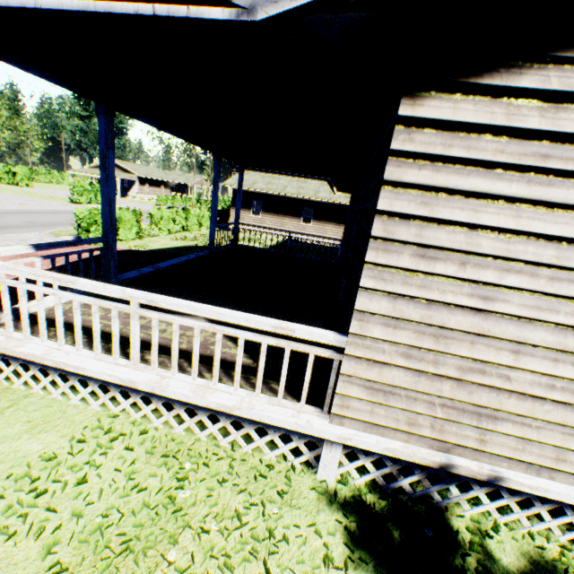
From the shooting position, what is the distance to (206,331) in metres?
4.89

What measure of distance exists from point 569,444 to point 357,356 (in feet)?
6.87

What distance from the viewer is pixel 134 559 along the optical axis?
2.38 metres

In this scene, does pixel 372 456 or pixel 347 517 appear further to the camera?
pixel 372 456

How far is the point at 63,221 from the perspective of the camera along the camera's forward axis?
837 inches

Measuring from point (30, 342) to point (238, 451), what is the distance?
3012 millimetres

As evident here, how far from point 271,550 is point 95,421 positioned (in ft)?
8.59

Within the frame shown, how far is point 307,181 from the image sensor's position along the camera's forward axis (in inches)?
1152

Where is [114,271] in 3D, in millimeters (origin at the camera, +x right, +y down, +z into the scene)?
(-3706, -337, 6160)

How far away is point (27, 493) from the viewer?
8.93ft

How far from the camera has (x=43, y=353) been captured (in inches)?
139

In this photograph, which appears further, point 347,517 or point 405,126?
point 347,517

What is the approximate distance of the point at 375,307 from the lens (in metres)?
2.69

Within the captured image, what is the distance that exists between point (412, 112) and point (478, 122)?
0.49 meters

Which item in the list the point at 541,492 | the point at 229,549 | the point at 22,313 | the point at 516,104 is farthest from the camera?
the point at 22,313

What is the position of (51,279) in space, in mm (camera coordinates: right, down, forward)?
(-2778, -90, 3387)

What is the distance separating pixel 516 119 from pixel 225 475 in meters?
4.25

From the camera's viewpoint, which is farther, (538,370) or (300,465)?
(300,465)

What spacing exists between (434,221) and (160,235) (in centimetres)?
2195

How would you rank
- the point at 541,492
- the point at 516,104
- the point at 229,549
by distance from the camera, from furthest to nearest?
the point at 541,492, the point at 229,549, the point at 516,104

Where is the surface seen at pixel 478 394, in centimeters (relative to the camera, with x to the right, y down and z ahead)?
(181, 101, 271)

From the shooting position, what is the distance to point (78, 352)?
360 cm

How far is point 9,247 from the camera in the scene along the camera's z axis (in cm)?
416
